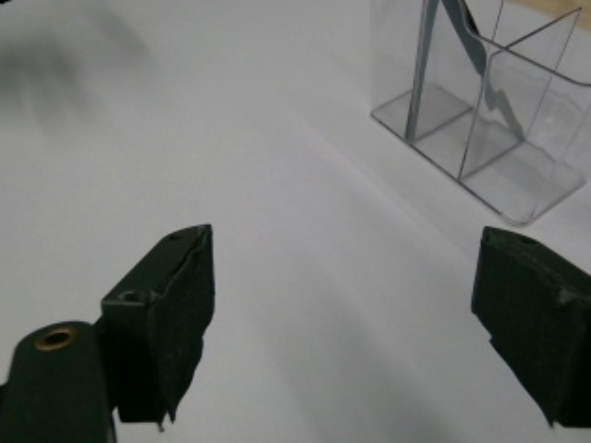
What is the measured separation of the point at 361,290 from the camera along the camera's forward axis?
199mm

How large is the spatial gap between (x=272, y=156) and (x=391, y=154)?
77mm

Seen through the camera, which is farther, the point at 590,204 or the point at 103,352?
the point at 590,204

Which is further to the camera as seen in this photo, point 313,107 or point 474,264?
point 313,107

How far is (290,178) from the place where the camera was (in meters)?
0.253

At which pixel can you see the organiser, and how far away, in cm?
[498,109], 18.0 cm

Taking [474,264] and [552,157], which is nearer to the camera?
[552,157]

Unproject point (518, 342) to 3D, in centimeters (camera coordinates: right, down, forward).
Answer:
(4.4, 2.4, 7.9)

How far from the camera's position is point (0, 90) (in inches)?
14.62

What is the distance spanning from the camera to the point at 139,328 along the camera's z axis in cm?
6.7

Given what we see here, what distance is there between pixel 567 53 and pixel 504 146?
0.060 meters

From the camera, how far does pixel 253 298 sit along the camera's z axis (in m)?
0.206

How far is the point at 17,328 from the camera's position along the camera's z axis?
0.216 meters

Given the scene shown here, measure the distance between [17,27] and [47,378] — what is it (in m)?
0.525

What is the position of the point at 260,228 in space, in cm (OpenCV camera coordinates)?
(-1.9, 0.4, 23.2)

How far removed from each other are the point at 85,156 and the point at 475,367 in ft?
0.933

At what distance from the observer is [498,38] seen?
0.743 feet

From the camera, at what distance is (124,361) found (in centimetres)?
6.9
